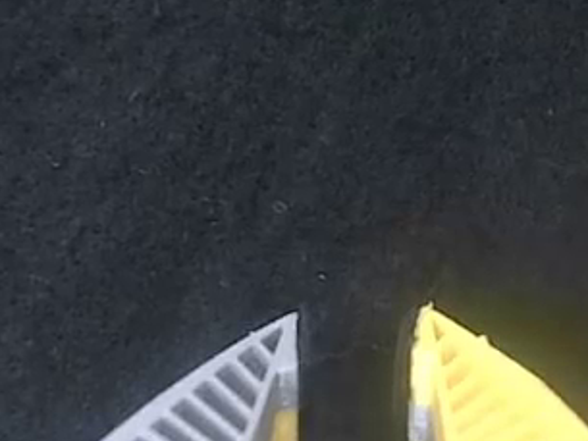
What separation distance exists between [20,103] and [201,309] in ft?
0.172

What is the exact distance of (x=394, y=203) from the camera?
17.8cm

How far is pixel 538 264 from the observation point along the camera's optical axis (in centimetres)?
17.8

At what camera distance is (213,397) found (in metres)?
0.115

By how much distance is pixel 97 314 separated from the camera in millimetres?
169

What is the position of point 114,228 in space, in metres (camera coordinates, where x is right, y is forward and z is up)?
(-0.034, 0.172, -0.001)

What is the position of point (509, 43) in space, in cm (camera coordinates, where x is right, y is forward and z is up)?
(4.7, 18.6, 3.9)

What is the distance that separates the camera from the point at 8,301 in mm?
169

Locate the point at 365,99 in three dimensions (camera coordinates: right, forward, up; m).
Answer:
(0.015, 0.181, 0.025)

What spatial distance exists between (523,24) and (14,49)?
4.11 inches

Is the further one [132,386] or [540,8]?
[540,8]

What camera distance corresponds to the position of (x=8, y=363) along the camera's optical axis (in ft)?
0.548

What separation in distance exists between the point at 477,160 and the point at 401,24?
0.109ft

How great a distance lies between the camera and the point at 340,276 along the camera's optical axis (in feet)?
0.571

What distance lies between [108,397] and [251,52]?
0.238 feet

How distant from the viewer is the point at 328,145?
178mm

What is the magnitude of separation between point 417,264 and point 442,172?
20 millimetres

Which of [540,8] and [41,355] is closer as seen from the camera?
[41,355]

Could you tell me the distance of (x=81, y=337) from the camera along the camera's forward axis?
169 mm
